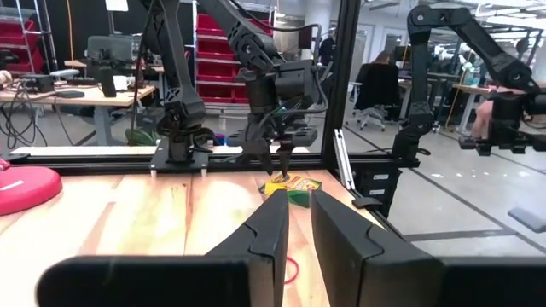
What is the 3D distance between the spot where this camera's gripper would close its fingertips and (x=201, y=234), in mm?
358

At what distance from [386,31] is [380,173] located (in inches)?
170.01

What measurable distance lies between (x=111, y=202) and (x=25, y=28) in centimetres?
432.5

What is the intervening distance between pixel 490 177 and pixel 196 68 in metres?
3.760

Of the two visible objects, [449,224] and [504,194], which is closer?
[449,224]

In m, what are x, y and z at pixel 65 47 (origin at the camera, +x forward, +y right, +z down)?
(3.557, -2.734, -1.416)

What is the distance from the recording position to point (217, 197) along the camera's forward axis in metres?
0.538

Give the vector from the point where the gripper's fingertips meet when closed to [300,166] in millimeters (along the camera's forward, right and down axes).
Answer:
(587, 54, 8)

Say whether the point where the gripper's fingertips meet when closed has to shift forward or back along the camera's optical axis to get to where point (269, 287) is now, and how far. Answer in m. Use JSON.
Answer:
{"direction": "back", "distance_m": 0.055}

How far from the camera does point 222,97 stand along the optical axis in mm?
3951

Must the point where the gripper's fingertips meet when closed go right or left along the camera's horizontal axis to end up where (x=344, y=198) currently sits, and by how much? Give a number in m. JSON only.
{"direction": "right", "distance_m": 0.133}

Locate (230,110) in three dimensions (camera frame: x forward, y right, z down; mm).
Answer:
(3934, -633, -649)

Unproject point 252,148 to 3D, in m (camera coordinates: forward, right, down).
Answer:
(0.538, -0.043, -0.014)

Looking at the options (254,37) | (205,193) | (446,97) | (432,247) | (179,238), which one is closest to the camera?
(179,238)

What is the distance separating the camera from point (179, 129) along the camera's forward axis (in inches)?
23.30

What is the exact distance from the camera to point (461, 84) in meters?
4.306

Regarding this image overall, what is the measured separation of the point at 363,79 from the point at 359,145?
107.2 cm

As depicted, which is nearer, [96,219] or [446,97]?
[96,219]

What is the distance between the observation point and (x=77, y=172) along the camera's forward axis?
0.580m

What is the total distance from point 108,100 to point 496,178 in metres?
3.663

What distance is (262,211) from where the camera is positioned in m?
0.085

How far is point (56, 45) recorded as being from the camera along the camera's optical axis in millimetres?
3525

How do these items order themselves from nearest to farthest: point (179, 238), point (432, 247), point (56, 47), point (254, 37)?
point (179, 238), point (254, 37), point (432, 247), point (56, 47)

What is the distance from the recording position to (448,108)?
445.9 centimetres

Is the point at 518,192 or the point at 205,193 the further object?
the point at 518,192

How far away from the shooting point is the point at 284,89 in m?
0.478

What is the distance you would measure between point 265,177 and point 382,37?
446.0 centimetres
